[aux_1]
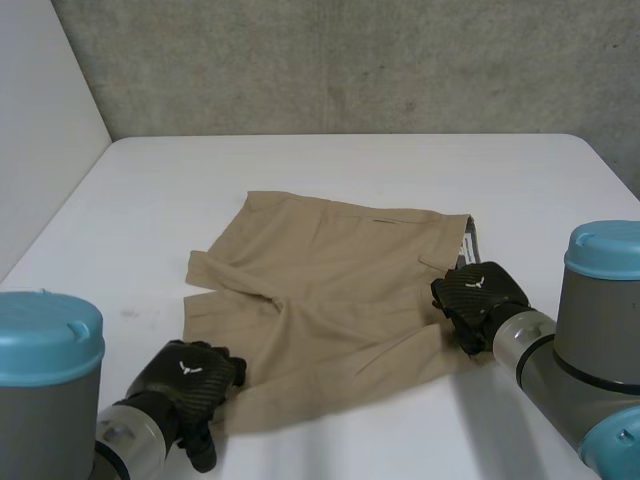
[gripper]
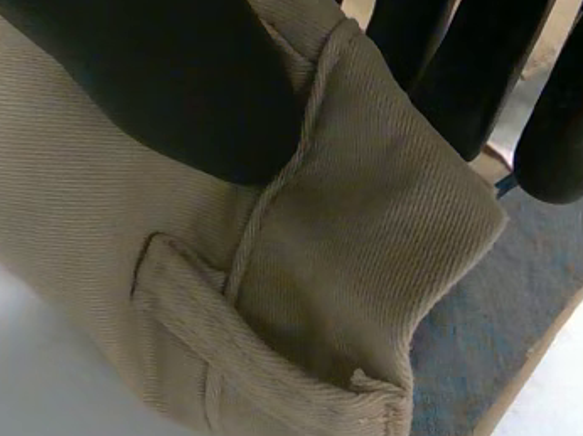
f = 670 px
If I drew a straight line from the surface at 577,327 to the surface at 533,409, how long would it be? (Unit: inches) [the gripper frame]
The straight-line distance between the surface at 577,327 and the surface at 533,409 is 1.6 inches.
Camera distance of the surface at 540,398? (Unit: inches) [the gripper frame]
The camera's distance to the surface at 540,398 comes out to 7.2 inches.
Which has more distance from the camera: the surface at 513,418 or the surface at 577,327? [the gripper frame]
When the surface at 577,327 and the surface at 513,418 are compared by camera distance, the farther is the surface at 577,327.
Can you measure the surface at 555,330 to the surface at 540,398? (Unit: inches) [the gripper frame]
The actual distance between the surface at 555,330 and the surface at 540,398 is close to 1.0 inches.
